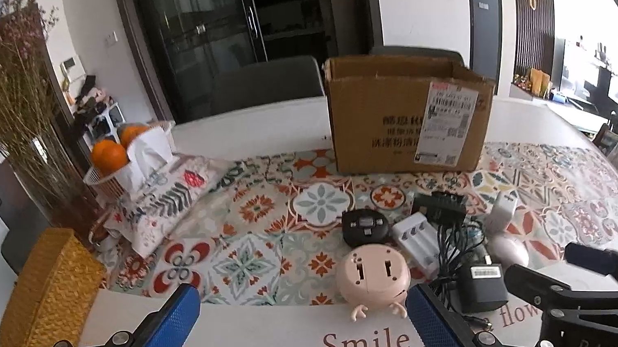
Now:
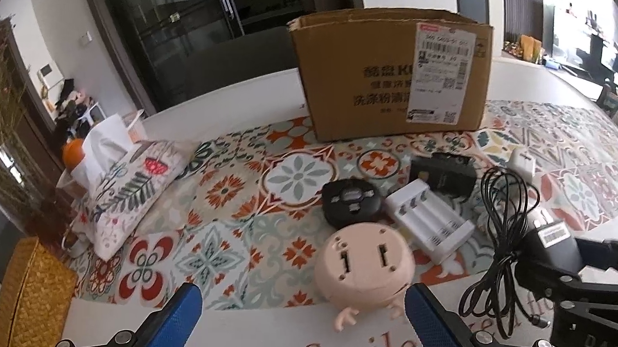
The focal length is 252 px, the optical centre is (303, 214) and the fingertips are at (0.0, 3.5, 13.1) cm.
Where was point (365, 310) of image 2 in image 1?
[372, 308]
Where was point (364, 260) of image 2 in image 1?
[374, 271]
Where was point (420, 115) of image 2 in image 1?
[426, 157]
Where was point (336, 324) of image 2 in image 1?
[352, 316]
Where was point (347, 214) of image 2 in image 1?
[362, 237]
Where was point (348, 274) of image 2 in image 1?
[362, 280]
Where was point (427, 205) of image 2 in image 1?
[424, 233]
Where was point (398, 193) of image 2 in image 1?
[401, 222]
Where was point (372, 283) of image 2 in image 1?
[379, 288]
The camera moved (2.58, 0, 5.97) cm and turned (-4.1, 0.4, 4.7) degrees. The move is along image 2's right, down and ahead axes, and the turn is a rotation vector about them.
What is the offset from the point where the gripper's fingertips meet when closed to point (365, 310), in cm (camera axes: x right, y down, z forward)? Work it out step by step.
In image 1: (372, 308)
Lens distortion: too large to triangulate
Depth ≈ 15.1 cm
Right of the camera ≈ 4.0 cm
Down from the camera ≈ 6.2 cm
Offset = (right, down, depth) - fingertips = (4.0, 6.2, 15.1) - (0.0, 3.5, 13.1) = (4.0, 2.7, 2.0) cm
Would the fingertips close on that exact spot? no
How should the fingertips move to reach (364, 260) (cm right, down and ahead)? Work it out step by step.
In image 1: (374, 271)
Lens distortion: too large to triangulate
Depth ≈ 16.3 cm
Right of the camera ≈ 4.1 cm
Down from the camera ≈ 3.1 cm
Offset = (right, down, depth) - fingertips = (4.1, 3.1, 16.3) - (0.0, 3.5, 13.1) = (4.1, -0.4, 3.2) cm
Would the fingertips close on that exact spot? no
